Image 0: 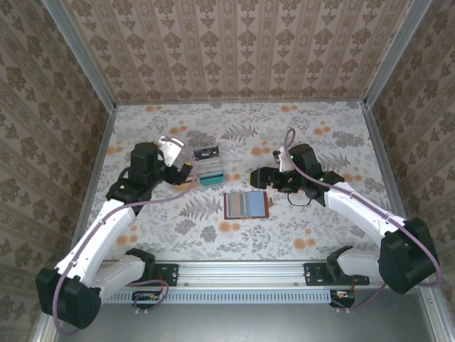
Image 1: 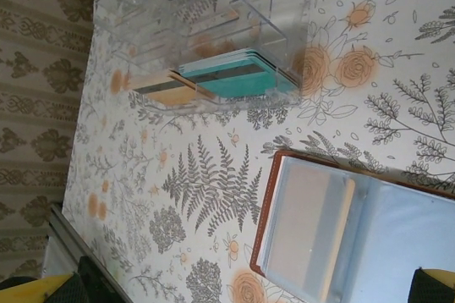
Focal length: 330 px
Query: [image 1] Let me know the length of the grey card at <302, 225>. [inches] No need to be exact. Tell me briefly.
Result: Estimated 4 inches.
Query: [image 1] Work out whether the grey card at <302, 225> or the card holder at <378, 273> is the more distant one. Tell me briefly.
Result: The more distant is the grey card.
